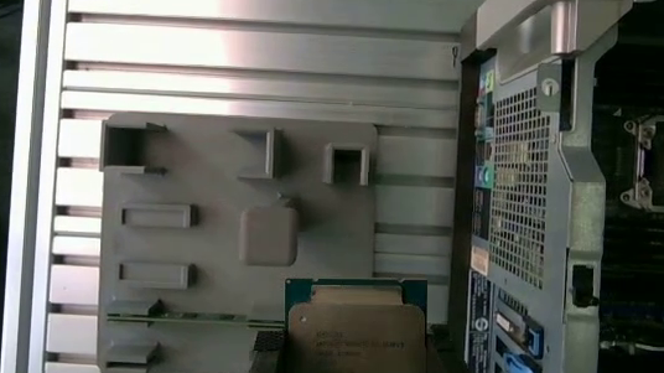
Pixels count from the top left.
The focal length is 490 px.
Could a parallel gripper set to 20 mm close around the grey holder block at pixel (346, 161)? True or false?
False
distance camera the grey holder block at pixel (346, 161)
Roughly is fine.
Close to 384 mm.
